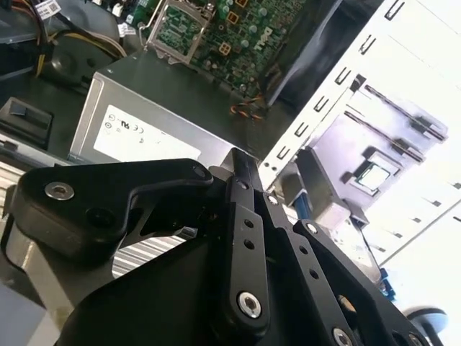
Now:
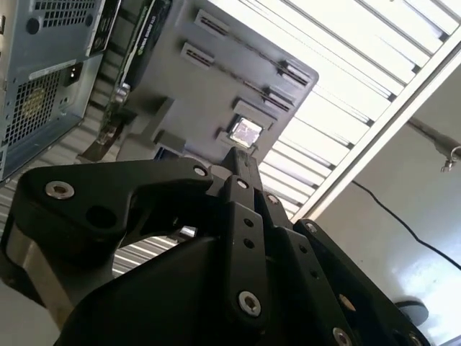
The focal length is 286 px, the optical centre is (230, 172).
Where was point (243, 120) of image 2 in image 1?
[374, 167]
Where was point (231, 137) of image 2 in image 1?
[360, 181]
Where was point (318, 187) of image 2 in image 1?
[419, 221]
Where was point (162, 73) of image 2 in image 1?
hidden
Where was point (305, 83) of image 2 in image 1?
[441, 139]
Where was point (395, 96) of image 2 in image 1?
out of view
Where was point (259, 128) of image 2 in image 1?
[387, 174]
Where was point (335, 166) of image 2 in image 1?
[440, 204]
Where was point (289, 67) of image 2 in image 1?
[430, 124]
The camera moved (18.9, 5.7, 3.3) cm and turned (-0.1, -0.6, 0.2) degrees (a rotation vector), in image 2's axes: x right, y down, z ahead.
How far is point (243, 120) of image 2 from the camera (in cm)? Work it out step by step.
In image 1: (374, 167)
Lens distortion: small
Corrected for the turn = (374, 167) rotated by (0.1, 0.6, -0.2) degrees = (378, 166)
Parallax in x = 378 - 243 = 135 px
Pixels from centre = 378 - 230 = 148 px
Depth = (focal length * move right - pixels from centre * move ahead) / parallax = (286 * 18.9 - 148 * 3.3) / 135 = (5405.4 - 488.4) / 135 = 4917 / 135 = 36.4 cm
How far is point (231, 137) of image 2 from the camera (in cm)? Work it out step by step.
In image 1: (360, 181)
Lens distortion: small
Corrected for the turn = (360, 181) rotated by (0.1, 0.6, -0.2) degrees = (364, 180)
Parallax in x = 364 - 231 = 133 px
Pixels from centre = 364 - 230 = 134 px
Depth = (focal length * move right - pixels from centre * move ahead) / parallax = (286 * 18.9 - 134 * 3.3) / 133 = (5405.4 - 442.2) / 133 = 4963.2 / 133 = 37.3 cm
